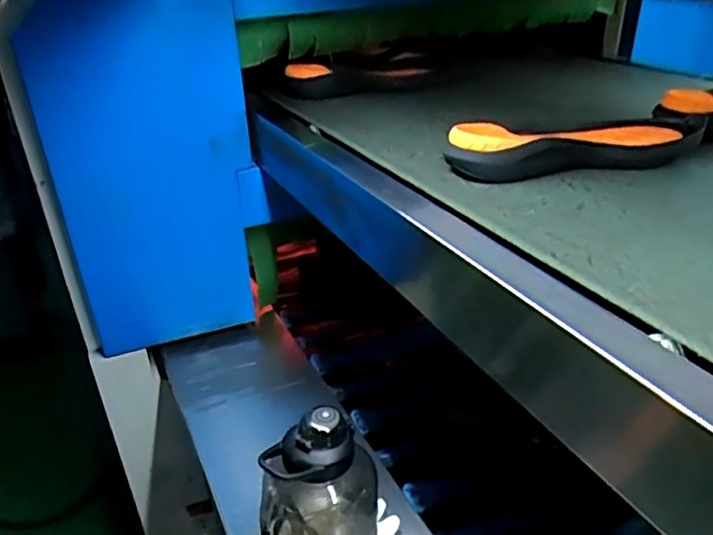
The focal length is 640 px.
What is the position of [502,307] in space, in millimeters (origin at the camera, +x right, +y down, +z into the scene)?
(175, 49, 766)

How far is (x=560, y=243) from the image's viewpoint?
1.809ft

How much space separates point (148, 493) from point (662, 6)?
135.9 cm

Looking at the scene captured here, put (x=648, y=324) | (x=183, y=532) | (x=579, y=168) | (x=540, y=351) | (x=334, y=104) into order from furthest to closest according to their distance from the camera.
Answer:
(x=183, y=532)
(x=334, y=104)
(x=540, y=351)
(x=579, y=168)
(x=648, y=324)

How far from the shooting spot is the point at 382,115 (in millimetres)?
926

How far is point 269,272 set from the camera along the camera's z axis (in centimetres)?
119.4

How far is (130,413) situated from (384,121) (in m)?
0.73

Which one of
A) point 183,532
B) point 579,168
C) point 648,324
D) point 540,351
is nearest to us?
point 648,324

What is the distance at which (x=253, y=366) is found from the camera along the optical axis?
43.74 inches

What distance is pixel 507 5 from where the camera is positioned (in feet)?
3.56

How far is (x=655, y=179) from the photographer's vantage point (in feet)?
2.23

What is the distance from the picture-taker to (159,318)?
1657mm

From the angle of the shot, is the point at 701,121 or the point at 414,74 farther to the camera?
the point at 414,74

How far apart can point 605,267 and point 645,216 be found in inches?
4.83

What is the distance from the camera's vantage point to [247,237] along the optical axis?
1140 millimetres

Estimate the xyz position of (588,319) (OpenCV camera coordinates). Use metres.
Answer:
(0.156, 0.036, 0.427)

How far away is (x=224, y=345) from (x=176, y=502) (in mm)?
410

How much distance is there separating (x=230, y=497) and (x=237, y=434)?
0.13m

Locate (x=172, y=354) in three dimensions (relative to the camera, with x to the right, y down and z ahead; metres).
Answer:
(-0.331, 0.157, 1.128)

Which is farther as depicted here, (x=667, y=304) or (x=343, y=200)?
(x=343, y=200)

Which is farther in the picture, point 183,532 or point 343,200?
point 183,532

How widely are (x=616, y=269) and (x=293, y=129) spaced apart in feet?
1.87

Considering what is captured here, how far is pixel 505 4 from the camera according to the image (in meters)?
1.08
